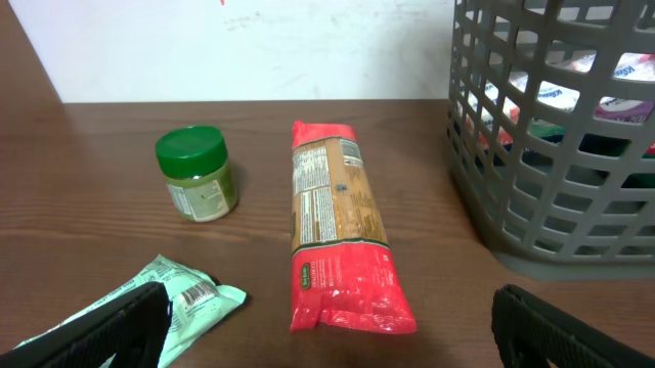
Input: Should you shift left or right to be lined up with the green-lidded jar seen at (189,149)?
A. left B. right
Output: A
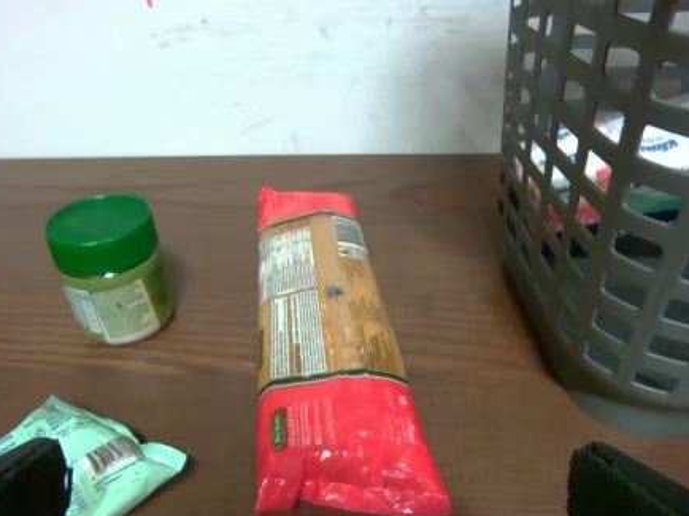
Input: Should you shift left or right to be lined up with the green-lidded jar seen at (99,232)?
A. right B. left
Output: B
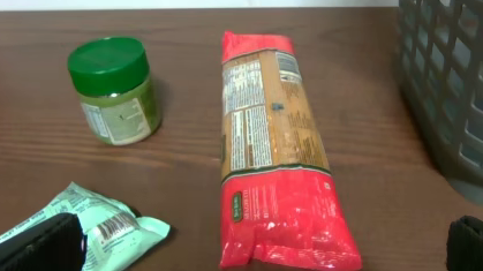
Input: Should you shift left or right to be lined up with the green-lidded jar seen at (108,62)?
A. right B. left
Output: B
